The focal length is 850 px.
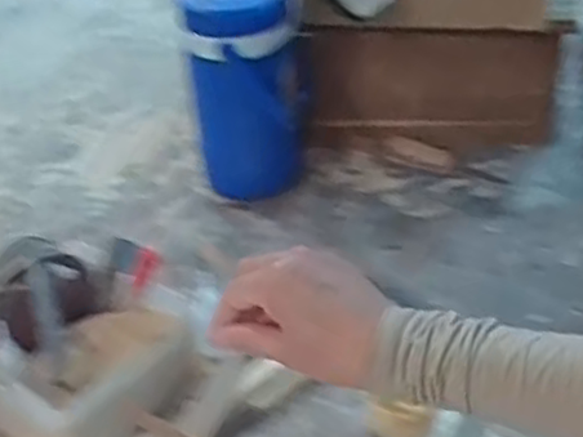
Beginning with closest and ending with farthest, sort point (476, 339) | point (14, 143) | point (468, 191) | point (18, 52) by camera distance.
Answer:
point (476, 339) → point (468, 191) → point (14, 143) → point (18, 52)

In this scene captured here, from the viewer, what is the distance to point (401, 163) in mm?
1004

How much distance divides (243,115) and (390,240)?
0.204 m

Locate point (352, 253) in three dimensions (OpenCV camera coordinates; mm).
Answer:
(62, 35, 870)

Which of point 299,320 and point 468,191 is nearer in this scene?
point 299,320

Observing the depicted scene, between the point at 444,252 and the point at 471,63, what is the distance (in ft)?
0.748

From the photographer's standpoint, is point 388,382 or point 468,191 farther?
point 468,191

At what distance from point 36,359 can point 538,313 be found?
0.456 m

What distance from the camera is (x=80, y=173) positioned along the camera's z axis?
3.385ft

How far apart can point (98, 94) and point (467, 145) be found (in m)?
0.526

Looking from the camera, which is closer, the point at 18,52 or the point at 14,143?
the point at 14,143

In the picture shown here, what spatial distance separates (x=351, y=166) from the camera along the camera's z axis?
3.313 ft

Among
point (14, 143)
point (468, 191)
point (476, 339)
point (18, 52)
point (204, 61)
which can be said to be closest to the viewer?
point (476, 339)

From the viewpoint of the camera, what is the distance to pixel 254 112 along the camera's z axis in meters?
0.896

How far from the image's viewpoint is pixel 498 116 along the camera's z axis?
1003mm

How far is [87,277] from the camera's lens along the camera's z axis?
2.310ft

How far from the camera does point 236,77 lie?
872 mm

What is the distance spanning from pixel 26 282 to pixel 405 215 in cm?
42.6

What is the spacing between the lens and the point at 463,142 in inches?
40.19

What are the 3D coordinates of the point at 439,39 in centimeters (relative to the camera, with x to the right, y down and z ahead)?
(16.1, -19.6, 92.4)

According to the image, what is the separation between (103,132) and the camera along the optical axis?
1102 millimetres

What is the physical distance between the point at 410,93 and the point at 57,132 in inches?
18.22

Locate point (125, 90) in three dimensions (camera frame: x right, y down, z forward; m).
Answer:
(-0.239, -0.184, 1.203)
